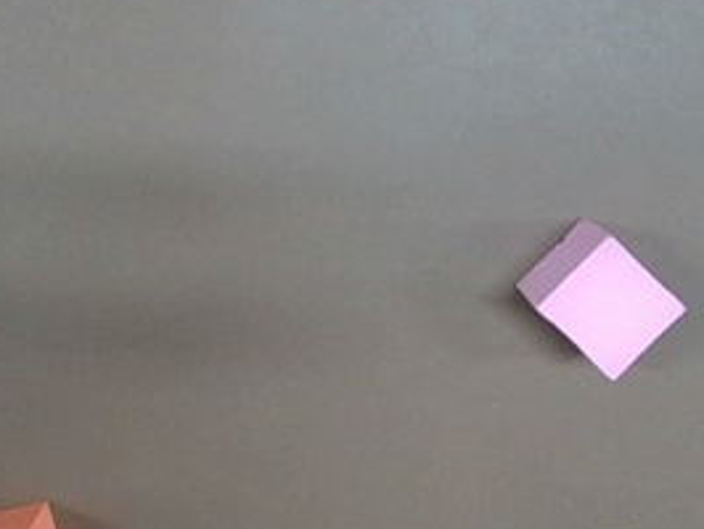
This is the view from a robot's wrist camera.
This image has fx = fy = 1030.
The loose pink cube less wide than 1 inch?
No.
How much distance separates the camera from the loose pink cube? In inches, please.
22.5
